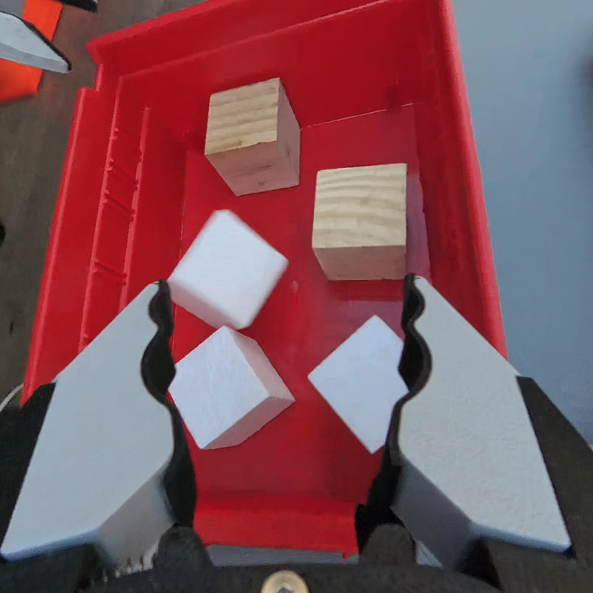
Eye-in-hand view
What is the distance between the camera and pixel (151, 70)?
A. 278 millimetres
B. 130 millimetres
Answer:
A
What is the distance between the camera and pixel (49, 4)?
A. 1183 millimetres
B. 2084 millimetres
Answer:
B
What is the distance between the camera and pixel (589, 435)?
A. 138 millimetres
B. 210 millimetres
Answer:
B
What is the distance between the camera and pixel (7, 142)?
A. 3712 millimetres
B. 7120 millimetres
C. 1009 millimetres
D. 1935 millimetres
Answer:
D
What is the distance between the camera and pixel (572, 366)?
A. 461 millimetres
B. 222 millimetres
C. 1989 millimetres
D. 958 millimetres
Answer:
B
